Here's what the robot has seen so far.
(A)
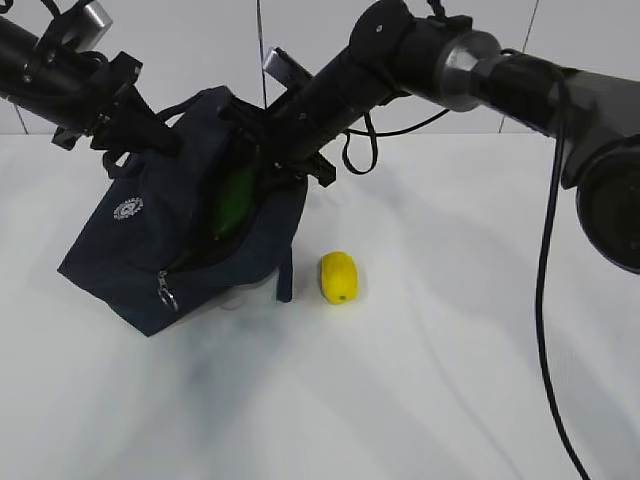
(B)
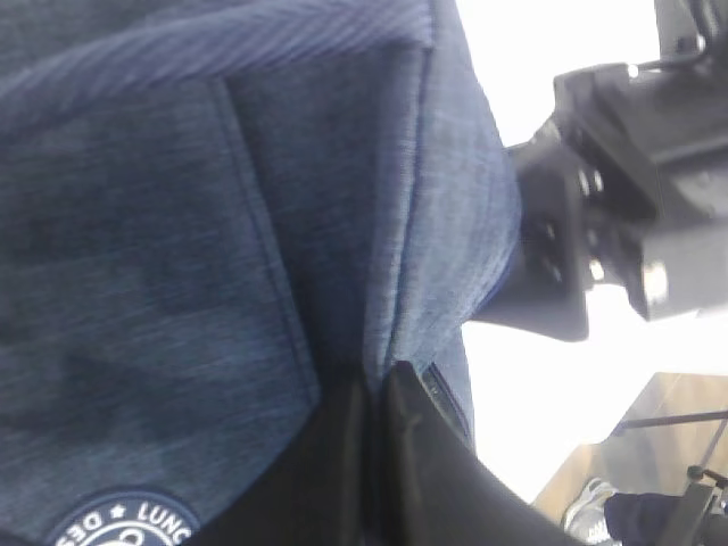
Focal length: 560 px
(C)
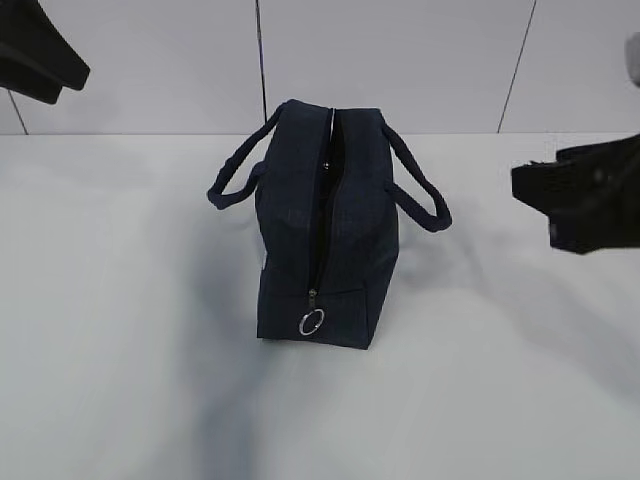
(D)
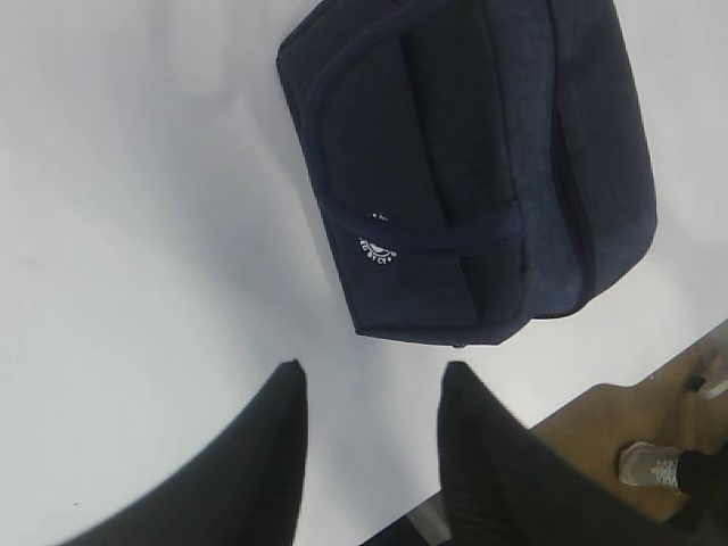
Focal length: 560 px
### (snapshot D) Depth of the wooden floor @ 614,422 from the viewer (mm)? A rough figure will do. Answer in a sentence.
Its depth is about 1698mm.

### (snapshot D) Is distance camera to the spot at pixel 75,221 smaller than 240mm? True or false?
false

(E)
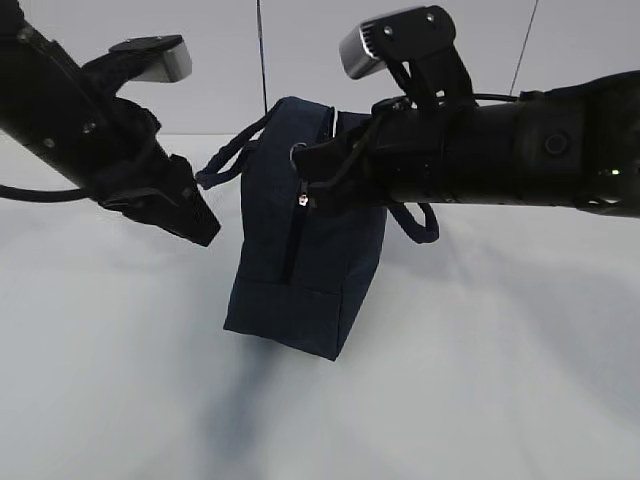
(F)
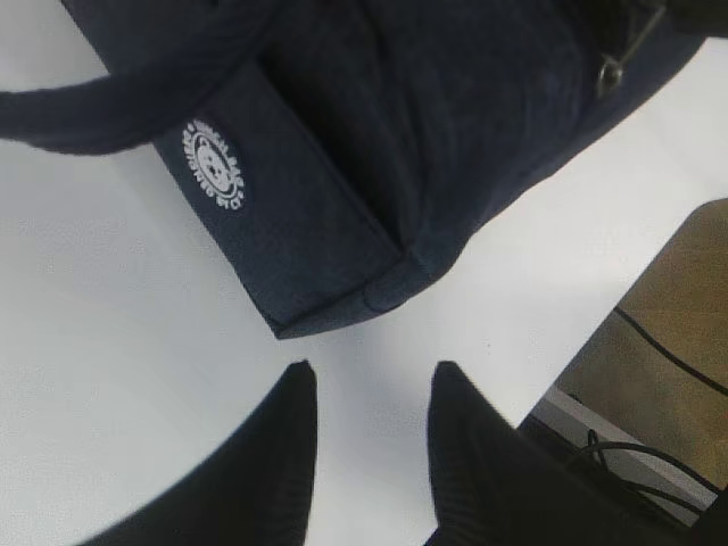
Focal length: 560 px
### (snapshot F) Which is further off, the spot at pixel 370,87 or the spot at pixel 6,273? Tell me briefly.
Farther: the spot at pixel 6,273

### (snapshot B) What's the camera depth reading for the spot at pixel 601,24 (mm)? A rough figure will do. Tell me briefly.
Approximately 569mm.

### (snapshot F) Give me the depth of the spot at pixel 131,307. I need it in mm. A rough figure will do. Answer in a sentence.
Its depth is about 274mm.

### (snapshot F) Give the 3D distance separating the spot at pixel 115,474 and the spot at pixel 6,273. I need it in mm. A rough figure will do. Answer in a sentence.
They're about 107mm apart.

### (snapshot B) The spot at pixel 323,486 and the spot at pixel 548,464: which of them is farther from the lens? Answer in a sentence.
The spot at pixel 548,464 lies farther out.

